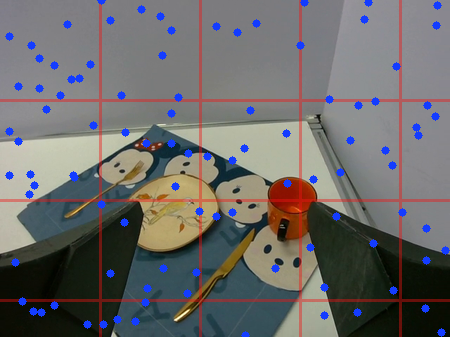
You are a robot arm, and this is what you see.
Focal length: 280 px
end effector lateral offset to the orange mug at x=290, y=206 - Right by 135 millimeters
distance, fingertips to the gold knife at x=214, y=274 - 370 millimeters
